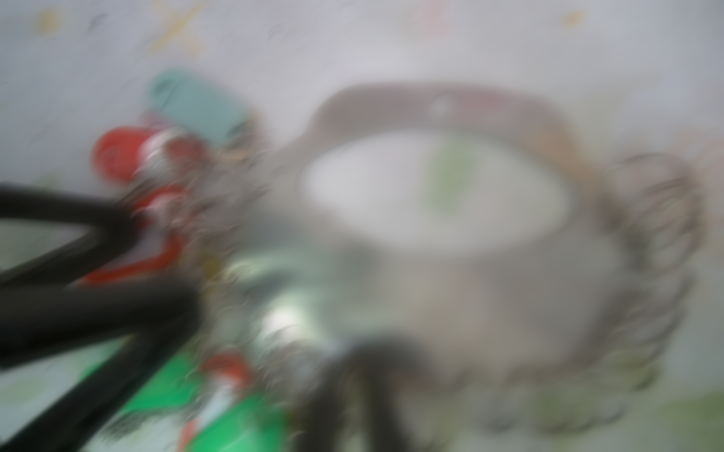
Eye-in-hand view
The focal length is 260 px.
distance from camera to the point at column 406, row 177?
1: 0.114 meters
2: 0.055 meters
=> 1: 0.114 meters
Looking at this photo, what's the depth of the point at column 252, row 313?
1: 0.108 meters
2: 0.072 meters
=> 1: 0.108 meters
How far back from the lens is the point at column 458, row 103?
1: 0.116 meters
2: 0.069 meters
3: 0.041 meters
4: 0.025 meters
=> 1: 0.116 meters
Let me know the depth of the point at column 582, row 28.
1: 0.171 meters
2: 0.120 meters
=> 2: 0.120 meters
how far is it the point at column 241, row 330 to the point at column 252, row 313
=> 0.008 meters
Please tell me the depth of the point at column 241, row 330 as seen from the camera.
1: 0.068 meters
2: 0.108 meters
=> 2: 0.108 meters
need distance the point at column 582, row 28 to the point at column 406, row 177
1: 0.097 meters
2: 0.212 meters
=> 1: 0.097 meters
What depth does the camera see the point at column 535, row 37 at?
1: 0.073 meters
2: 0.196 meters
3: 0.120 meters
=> 3: 0.120 meters
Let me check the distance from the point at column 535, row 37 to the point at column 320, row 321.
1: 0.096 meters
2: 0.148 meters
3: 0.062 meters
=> 2: 0.148 meters
